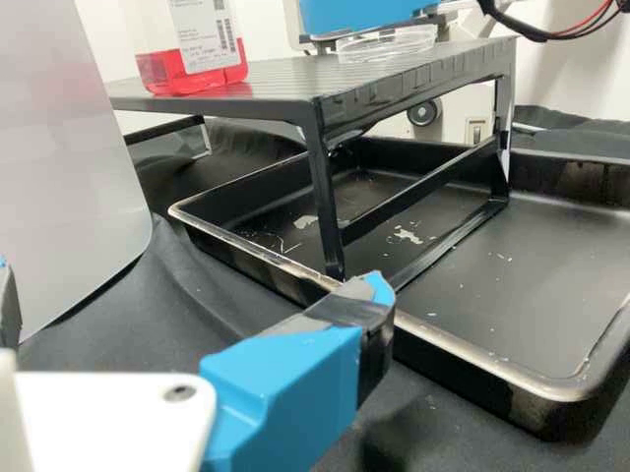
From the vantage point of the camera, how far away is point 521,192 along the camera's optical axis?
0.41 metres

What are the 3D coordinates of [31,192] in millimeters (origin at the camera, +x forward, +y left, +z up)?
(314, 198, 32)

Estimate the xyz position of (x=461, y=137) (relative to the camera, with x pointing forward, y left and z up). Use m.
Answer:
(0.534, -0.179, 0.121)

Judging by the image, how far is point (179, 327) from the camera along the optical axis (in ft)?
0.99

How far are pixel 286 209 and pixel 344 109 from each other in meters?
0.24

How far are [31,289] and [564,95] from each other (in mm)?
658

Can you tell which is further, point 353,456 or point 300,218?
point 300,218

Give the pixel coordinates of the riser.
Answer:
[325,88]

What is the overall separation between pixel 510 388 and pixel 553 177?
0.26 m

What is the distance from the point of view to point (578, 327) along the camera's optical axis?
25.4cm

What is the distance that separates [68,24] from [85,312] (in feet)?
0.71

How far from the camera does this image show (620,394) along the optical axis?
0.21 meters

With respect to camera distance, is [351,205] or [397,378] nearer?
[397,378]

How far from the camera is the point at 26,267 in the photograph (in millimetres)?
315

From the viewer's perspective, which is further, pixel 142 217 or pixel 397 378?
pixel 142 217

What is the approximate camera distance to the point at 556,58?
1.989 feet

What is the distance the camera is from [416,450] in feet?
0.65

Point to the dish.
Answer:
[389,41]

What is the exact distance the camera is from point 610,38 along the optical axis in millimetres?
556
